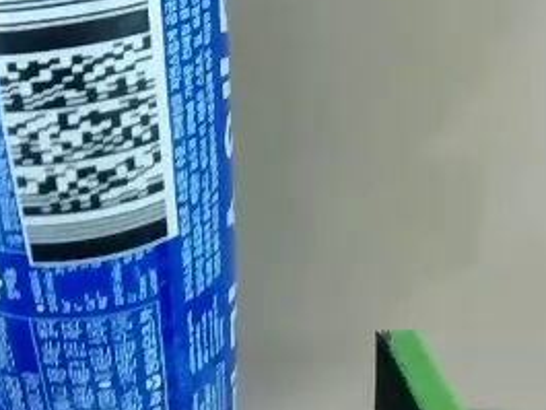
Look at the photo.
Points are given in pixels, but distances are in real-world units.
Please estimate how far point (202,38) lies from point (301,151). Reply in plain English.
Roughly 6.9 cm in a straight line.
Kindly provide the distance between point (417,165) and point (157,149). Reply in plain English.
Looks like 9.2 cm.
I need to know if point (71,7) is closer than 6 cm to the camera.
No.
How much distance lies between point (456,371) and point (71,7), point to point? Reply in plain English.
Estimated: 17.4 cm.
